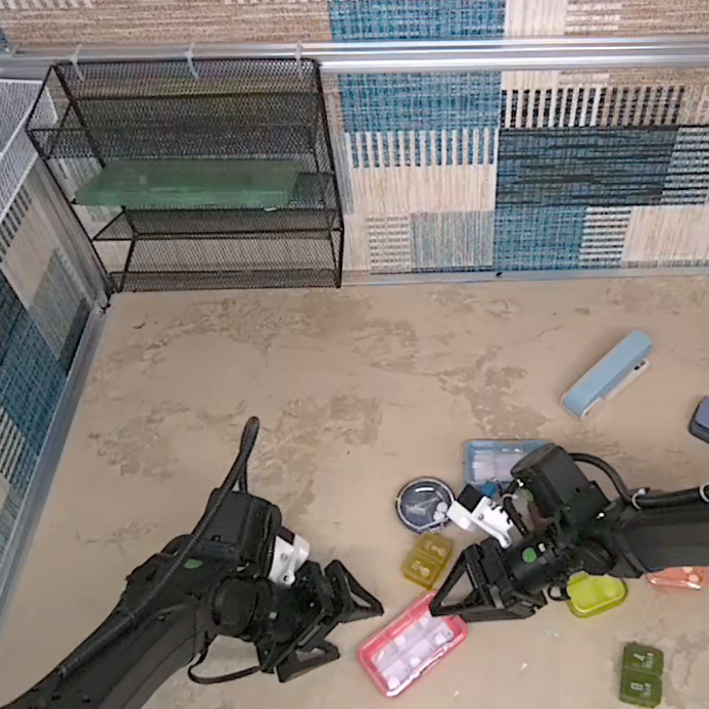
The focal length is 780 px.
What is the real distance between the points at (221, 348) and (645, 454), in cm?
63.0
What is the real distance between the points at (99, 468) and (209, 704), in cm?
35.9
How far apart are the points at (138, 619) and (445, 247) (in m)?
0.802
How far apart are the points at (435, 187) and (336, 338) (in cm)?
27.0
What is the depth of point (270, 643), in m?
0.747
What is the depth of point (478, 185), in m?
1.151
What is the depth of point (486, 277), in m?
1.265
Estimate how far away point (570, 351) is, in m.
1.140
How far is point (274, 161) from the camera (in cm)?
111.5
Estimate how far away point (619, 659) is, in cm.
85.1
